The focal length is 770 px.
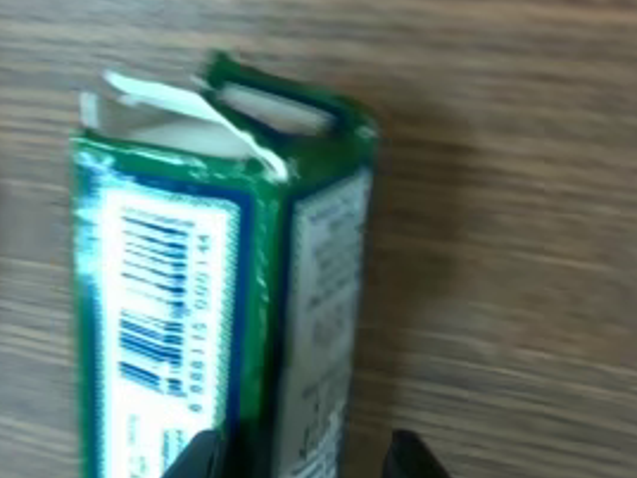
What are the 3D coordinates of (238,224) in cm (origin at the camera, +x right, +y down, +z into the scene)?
(-0.9, -0.2, 8.8)

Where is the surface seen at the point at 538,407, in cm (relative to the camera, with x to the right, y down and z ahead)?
(3.3, 2.5, 11.6)

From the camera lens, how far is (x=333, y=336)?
10.4 cm

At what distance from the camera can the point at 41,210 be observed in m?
0.134

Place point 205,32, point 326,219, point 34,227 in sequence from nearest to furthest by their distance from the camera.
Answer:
1. point 326,219
2. point 205,32
3. point 34,227

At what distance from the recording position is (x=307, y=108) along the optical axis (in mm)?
104

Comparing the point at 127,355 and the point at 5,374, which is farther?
the point at 5,374

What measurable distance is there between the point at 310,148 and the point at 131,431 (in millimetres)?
45

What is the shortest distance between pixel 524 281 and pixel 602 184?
0.058 ft

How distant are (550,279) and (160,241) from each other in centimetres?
5.5

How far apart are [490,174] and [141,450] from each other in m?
0.060

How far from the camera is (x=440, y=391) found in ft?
0.396

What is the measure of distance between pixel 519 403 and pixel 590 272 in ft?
0.076

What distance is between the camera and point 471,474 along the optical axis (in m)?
0.123

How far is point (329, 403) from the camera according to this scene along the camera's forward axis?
0.107 meters

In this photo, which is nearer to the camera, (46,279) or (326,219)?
(326,219)

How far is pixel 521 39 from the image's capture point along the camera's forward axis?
0.101 meters

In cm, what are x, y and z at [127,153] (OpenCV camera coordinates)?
(-2.3, -1.0, 9.1)

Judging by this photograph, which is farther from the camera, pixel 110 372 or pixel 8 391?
pixel 8 391

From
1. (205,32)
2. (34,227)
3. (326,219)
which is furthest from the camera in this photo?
(34,227)

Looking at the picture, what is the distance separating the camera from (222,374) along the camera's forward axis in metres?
0.095

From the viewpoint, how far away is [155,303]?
0.095 m
